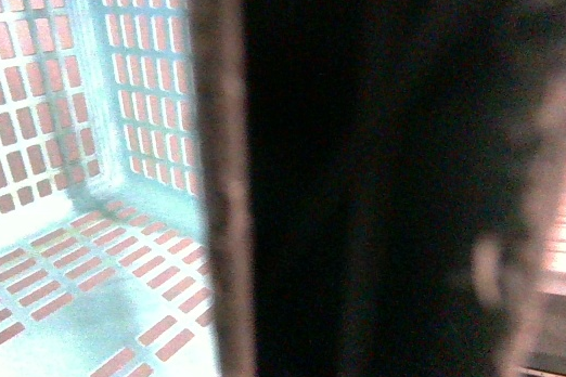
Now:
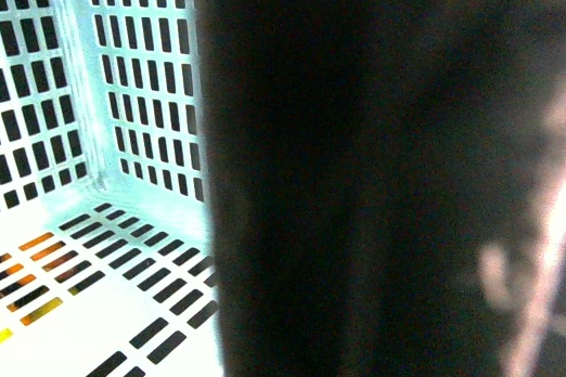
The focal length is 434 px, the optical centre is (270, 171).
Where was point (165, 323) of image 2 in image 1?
[173, 321]
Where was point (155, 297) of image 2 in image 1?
[164, 295]
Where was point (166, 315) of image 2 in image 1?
[175, 313]
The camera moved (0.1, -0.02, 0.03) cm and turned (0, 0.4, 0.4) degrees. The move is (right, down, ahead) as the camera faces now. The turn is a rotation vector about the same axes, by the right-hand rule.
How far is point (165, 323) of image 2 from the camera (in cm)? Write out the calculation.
Same point in image 1: (173, 321)
Lens distortion: small
Corrected for the turn = (173, 321) rotated by (0, -0.4, -0.4) degrees = (171, 322)
Shift in x = 171 - 165 = 6 px, too small to triangulate
Depth by eye ~ 24.6 cm
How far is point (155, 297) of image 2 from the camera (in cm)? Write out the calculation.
Same point in image 1: (164, 295)
Lens distortion: small
Corrected for the turn = (164, 295) rotated by (0, -0.4, -0.4) degrees = (162, 296)
Shift in x = 162 - 155 = 7 px, too small to triangulate
Depth by eye ~ 26.8 cm
